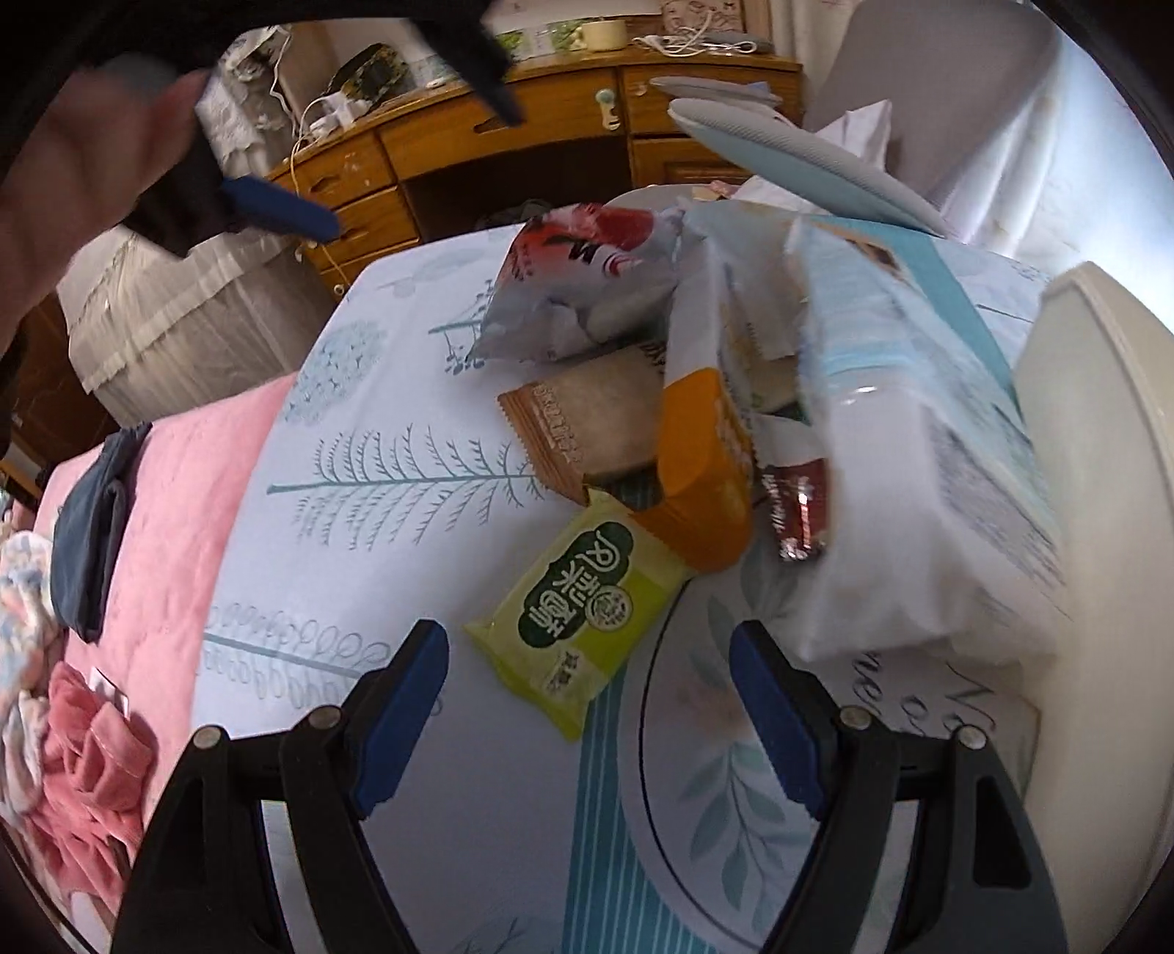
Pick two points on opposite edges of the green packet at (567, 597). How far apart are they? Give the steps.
Actual size ≈ 4.0 cm
Edge pixels: (532, 566), (630, 655)
Size in pixels = √((630 − 532)² + (655 − 566)²) = 132 px
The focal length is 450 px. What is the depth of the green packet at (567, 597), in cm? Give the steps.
Depth = focal length × actual size / size in pixels = 450 × 4.0 / 132 = 13.6 cm
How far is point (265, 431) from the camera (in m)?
0.411
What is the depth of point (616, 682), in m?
0.135
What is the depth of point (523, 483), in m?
0.174
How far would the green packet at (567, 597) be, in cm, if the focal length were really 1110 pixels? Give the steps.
Depth = focal length × actual size / size in pixels = 1110 × 4.0 / 132 = 33.6 cm
